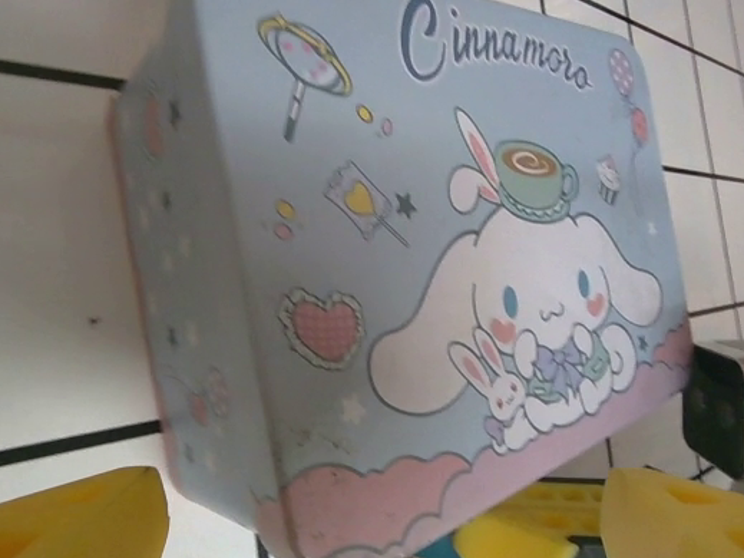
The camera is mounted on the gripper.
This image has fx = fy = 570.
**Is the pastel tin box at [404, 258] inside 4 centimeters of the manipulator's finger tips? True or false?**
false

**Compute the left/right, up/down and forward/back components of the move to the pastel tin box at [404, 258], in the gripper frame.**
0.5 centimeters right, 2.3 centimeters up, 4.5 centimeters forward

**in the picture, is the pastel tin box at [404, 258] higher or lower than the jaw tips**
higher

